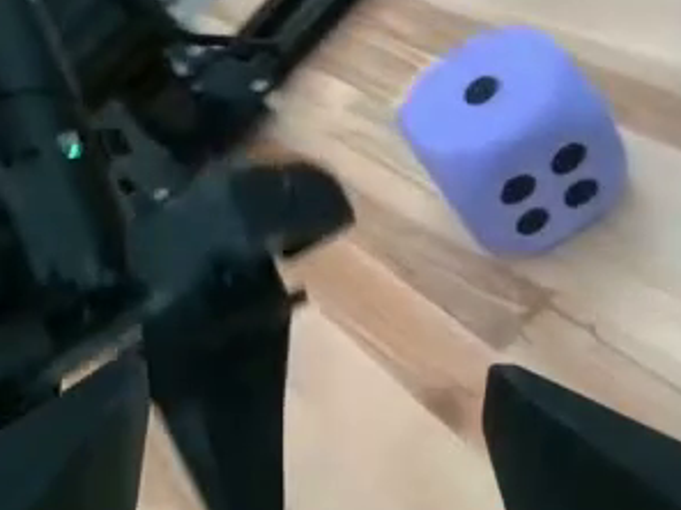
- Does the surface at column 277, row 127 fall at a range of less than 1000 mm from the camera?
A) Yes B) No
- A) Yes
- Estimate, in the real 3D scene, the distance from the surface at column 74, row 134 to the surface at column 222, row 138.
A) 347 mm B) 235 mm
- A) 347 mm
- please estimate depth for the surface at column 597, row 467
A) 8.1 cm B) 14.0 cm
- A) 8.1 cm
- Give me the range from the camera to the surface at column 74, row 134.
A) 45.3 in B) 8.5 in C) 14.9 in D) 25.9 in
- B) 8.5 in
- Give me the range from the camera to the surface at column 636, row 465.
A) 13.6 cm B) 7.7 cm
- B) 7.7 cm
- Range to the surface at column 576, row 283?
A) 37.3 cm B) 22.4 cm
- A) 37.3 cm
